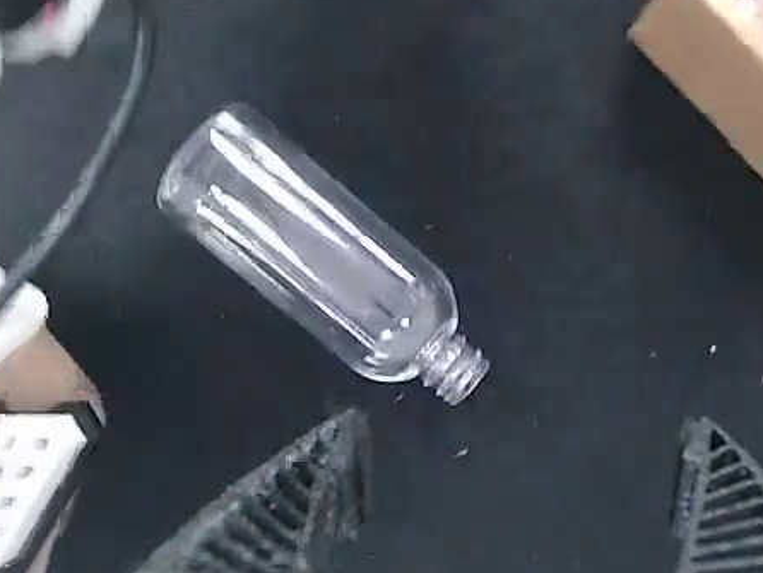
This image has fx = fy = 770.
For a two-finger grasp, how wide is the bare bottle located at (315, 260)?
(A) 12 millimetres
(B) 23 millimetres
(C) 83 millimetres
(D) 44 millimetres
D
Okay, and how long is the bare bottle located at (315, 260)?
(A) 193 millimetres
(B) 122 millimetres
B
